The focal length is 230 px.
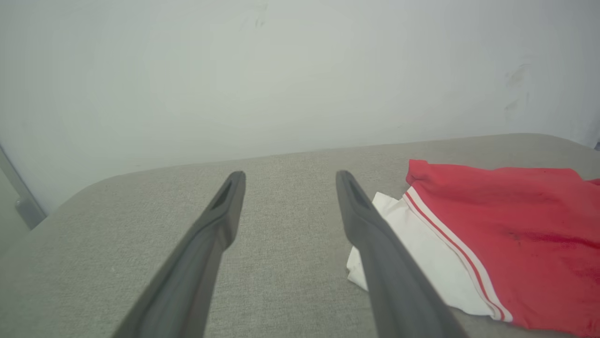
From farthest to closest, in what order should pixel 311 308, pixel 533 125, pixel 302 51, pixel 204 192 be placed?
pixel 533 125
pixel 302 51
pixel 204 192
pixel 311 308

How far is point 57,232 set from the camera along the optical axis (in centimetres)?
30.3

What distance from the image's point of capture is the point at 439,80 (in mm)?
622

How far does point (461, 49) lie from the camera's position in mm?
593

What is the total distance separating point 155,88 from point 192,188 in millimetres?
324

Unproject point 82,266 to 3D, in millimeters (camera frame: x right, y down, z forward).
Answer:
(-244, 119, 245)

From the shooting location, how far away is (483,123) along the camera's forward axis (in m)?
0.70

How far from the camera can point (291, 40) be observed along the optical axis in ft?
1.75

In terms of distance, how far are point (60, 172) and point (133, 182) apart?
1.298 ft

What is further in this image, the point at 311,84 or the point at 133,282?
the point at 311,84

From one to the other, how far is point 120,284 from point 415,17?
0.74 metres

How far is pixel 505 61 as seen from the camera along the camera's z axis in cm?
62.2

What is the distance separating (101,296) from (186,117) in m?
0.45

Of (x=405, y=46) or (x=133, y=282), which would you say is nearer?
(x=133, y=282)

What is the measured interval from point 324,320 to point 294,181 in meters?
0.21

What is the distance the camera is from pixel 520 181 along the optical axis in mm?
230

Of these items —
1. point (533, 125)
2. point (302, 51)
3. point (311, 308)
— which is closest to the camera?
point (311, 308)

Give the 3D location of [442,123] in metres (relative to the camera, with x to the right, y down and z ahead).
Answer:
(0.434, -0.114, 0.683)

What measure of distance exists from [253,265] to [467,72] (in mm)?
737

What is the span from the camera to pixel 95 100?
53.1 centimetres

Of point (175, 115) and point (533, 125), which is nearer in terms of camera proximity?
point (175, 115)

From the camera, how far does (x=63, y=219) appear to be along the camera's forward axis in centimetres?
33.0

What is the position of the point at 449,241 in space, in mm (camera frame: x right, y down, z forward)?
(165, 87, 245)
